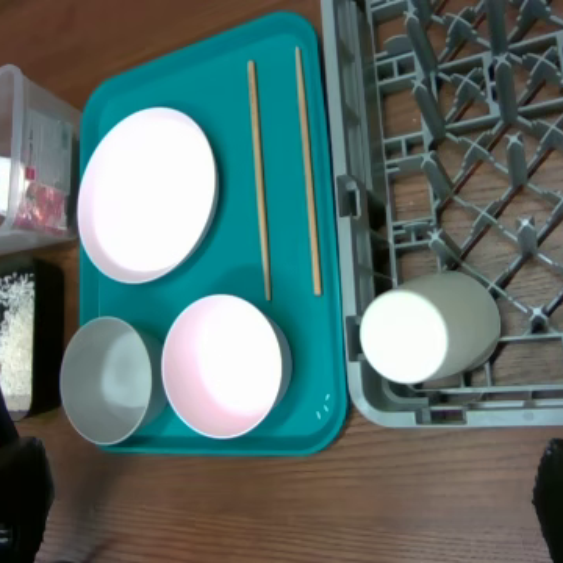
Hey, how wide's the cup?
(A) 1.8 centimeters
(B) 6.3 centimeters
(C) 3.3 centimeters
B
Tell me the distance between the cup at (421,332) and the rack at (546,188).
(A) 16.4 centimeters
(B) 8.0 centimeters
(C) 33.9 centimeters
A
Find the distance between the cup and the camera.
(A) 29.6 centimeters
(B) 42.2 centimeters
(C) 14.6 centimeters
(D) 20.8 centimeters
A
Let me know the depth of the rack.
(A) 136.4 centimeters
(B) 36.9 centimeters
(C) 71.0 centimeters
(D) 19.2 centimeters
B
